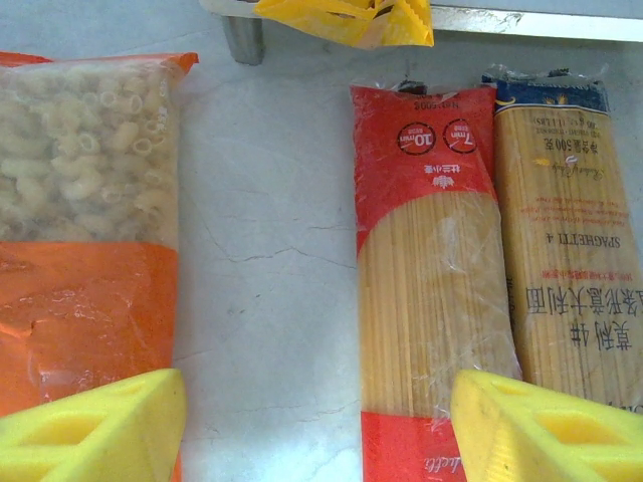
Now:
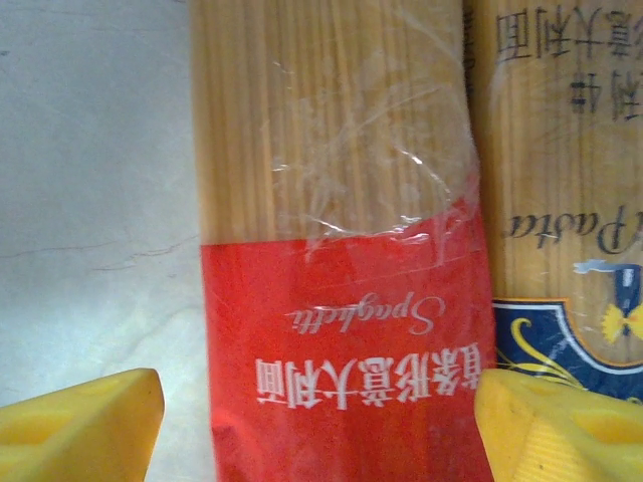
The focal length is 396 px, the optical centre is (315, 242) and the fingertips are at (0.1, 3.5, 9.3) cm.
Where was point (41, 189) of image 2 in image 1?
[271, 371]
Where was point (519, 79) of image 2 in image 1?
[541, 324]
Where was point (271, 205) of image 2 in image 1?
[411, 397]
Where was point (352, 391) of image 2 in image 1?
out of view
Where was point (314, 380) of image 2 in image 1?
out of view
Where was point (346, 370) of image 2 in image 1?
out of view
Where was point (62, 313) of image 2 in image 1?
[278, 447]
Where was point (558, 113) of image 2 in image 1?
[565, 346]
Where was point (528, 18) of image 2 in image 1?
[543, 292]
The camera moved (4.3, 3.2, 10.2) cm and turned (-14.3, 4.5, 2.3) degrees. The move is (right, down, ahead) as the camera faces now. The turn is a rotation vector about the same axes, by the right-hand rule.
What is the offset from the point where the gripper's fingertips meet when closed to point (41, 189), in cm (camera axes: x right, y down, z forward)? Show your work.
Match in image 1: (271, 371)
Lens distortion: small
With the camera's turn undone = (271, 371) rotated by (14.3, -4.5, -2.3) degrees = (245, 271)
Shift in x = 245 - 41 = 204 px
Pixels from centre = 245 - 315 = -70 px
Depth = (focal length * move right - pixels from centre * move ahead) / shift = (396 * 4.3 - (-70) * 10.2) / 204 = (1702.8 - (-714)) / 204 = 2416.8 / 204 = 11.8 cm
Right of the camera = (x - centre x) * depth / focal length = (41 - 315) * 11.8 / 396 = -8.2 cm
Down from the camera = (y - centre y) * depth / focal length = (189 - 242) * 11.8 / 396 = -1.6 cm
Offset = (right, down, depth) - fingertips = (-8.2, -1.6, 11.8) - (0.1, 3.5, 9.3) = (-8.3, -5.1, 2.5) cm
Between the fingers? no
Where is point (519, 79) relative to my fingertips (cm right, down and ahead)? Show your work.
Match in image 1: (541, 324)
Lens distortion: small
With the camera's turn undone = (541, 324) rotated by (14.3, -4.5, -2.3) degrees = (499, 215)
Shift in y = 215 - 79 = 136 px
Pixels from centre = 215 - 242 = -27 px
Depth = (focal length * move down - pixels from centre * move ahead) / shift = (396 * 3.2 - (-27) * 10.2) / 136 = (1267.2 - (-275.4)) / 136 = 1542.6 / 136 = 11.3 cm
Right of the camera = (x - centre x) * depth / focal length = (519 - 315) * 11.3 / 396 = 5.8 cm
Down from the camera = (y - centre y) * depth / focal length = (79 - 242) * 11.3 / 396 = -4.7 cm
Offset = (right, down, depth) - fingertips = (5.8, -4.7, 11.3) - (0.1, 3.5, 9.3) = (5.7, -8.2, 2.0) cm
Between the fingers? no
